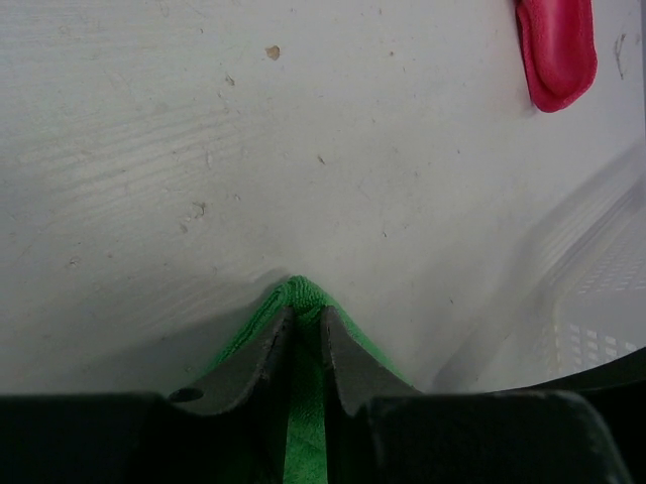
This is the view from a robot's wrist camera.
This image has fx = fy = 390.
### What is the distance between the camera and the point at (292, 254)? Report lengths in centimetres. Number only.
16.8

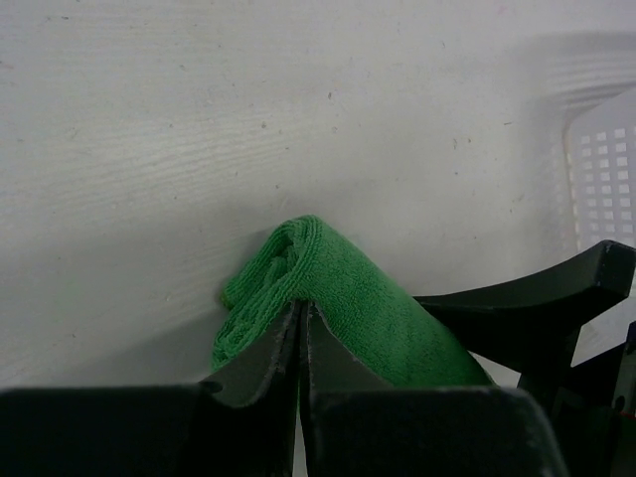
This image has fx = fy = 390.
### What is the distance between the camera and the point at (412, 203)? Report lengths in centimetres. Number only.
24.5

